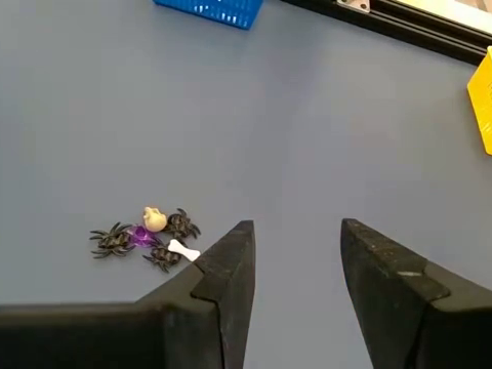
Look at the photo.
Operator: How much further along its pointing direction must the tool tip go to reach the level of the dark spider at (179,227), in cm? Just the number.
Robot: 14.2
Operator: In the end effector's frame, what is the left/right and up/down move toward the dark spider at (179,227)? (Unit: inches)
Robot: left 3.1, down 2.8
